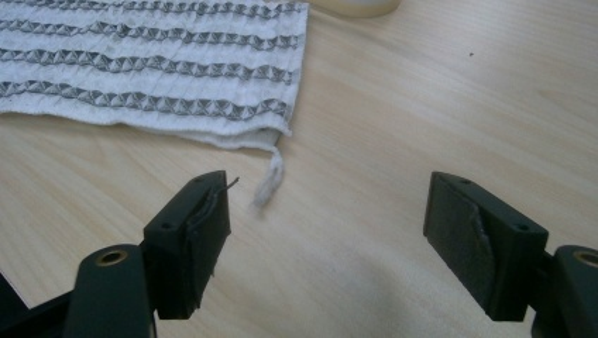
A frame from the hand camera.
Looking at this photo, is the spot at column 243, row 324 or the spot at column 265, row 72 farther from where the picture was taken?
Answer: The spot at column 265, row 72
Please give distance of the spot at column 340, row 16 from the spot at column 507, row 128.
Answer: ~144 mm
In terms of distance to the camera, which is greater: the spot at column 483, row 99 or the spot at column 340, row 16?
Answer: The spot at column 340, row 16
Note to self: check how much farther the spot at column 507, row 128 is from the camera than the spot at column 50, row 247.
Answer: ~28 mm
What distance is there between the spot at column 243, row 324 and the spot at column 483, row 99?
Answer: ~179 mm
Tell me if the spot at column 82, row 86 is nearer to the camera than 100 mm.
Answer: No
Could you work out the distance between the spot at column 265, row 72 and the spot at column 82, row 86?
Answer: ~116 mm
